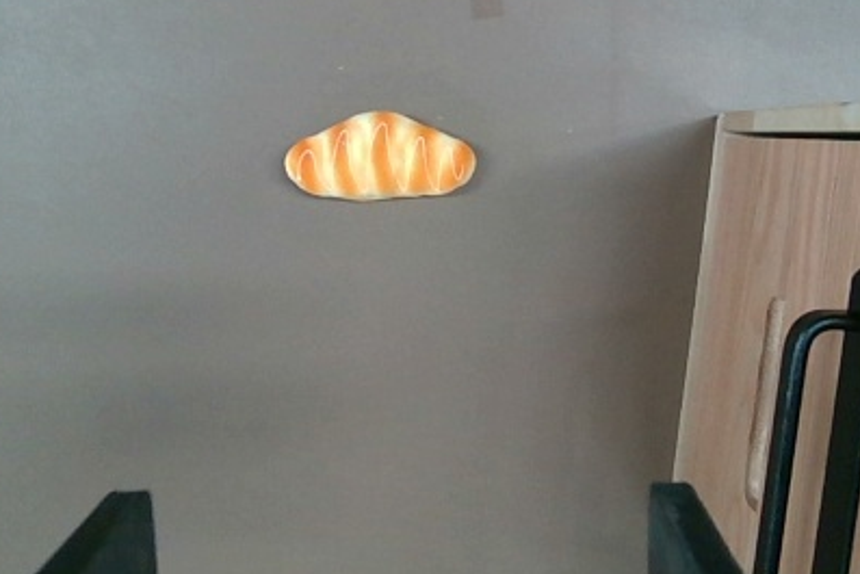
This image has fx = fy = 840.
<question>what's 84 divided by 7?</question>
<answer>84 divided by 7 is 12.</answer>
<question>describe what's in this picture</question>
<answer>A toy-like bread roll lies on a plain grey surface, with a light wooden cabinet-like piece and a black handle at the right and two dark gripper fingers at the bottom edge.</answer>
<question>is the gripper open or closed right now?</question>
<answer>The gripper is open.</answer>
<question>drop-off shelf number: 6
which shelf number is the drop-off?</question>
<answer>Shelf 6.</answer>
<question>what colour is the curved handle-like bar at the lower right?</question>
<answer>It's black.</answer>
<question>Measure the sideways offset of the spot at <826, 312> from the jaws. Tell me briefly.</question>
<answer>Approximately 17.4 cm to the right.</answer>
